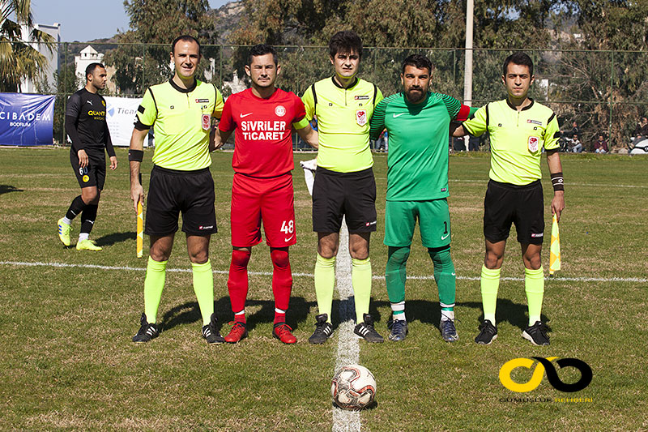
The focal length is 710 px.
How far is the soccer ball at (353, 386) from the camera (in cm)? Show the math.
Edges: (330, 387), (376, 387)
Physical size: about 26.5 cm
Size in pixels = 376 - 330 = 46 px
Distance = focal length * physical size / size in pixels = 710 * 26.5 / 46 = 409.0 cm
